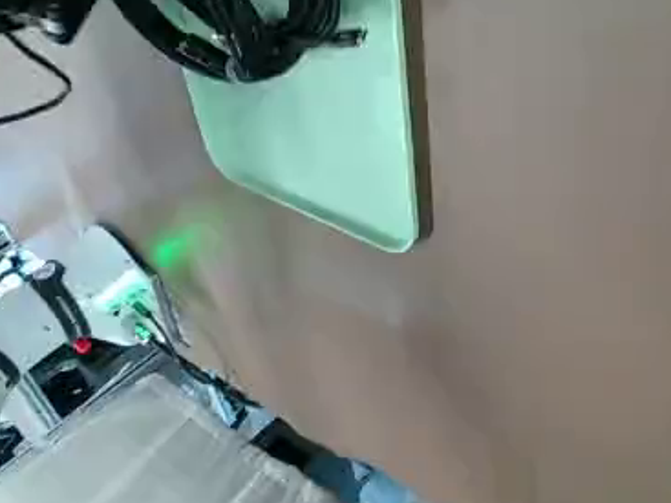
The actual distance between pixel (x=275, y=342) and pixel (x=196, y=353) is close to 30 centimeters.
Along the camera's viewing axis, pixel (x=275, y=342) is 91 centimeters out.
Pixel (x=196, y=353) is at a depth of 117 centimeters.
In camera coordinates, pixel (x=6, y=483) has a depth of 177 centimeters.
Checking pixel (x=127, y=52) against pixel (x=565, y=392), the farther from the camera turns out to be pixel (x=127, y=52).
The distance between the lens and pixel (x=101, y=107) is 88 centimeters.
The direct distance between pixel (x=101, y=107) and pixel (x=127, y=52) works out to 14 centimeters.
